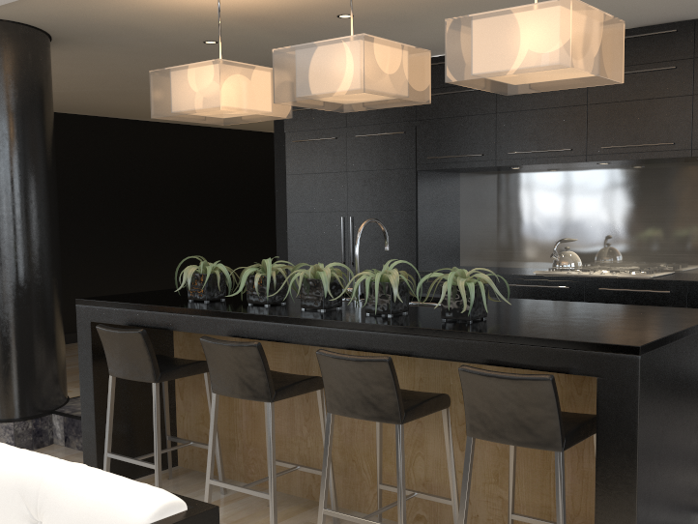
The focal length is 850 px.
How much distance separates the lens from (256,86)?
454cm

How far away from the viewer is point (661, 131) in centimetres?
577

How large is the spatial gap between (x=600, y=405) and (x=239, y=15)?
352 cm

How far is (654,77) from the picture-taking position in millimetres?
5783

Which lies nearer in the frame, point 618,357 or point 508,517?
point 618,357

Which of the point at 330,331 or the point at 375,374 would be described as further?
the point at 330,331

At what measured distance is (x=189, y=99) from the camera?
4.48m

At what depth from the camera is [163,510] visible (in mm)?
2159

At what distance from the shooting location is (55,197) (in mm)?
5831

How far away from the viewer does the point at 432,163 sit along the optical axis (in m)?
6.89

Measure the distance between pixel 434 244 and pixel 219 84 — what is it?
10.7 feet

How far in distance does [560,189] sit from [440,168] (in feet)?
3.30

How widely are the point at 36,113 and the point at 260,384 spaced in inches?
112

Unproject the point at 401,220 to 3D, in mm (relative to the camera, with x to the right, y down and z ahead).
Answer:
(435, -337, 7084)

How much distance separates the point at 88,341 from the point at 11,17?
2137 millimetres

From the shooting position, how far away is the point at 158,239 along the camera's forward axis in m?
11.2

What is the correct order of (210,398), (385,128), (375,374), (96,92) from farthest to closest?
(96,92), (385,128), (210,398), (375,374)

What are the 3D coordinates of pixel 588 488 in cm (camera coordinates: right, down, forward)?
(100, 95, 354)

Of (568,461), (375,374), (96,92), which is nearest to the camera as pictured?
(375,374)

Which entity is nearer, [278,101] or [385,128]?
[278,101]

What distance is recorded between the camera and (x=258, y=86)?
4.55m

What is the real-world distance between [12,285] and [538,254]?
409cm

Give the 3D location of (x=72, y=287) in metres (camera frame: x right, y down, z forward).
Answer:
(-3.32, 0.31, 10.23)
